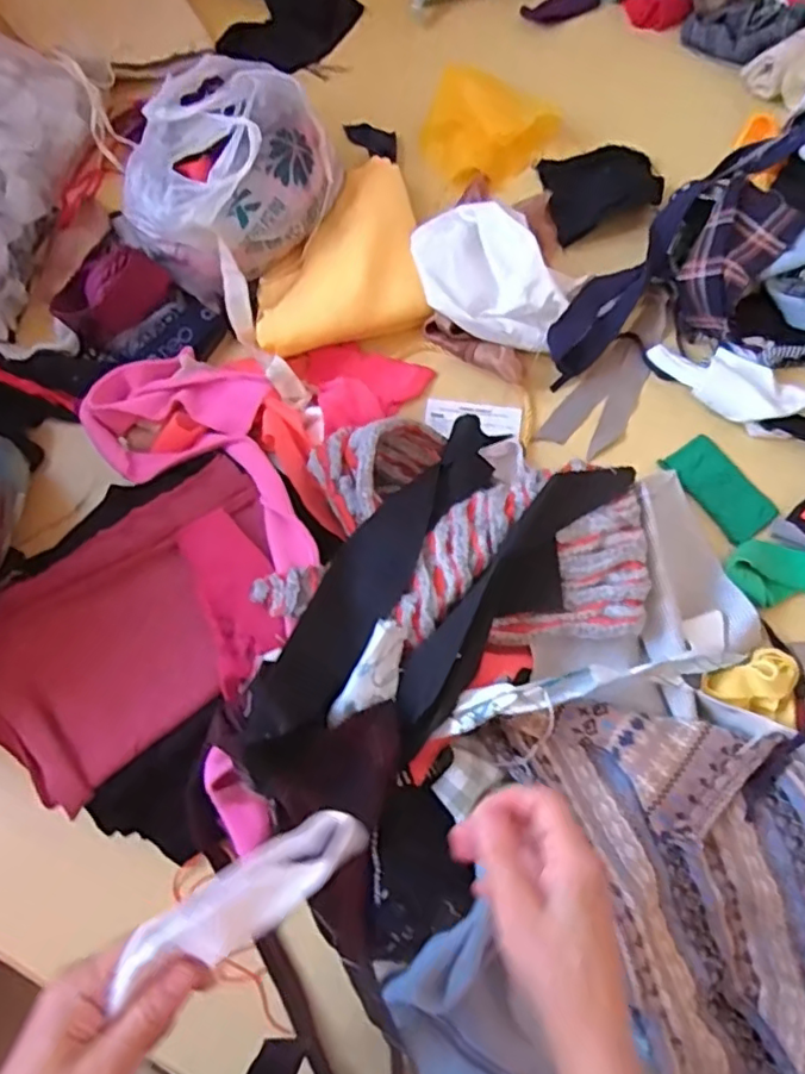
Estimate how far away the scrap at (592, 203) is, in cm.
75.5
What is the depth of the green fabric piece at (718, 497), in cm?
64.1
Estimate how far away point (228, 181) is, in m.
0.629
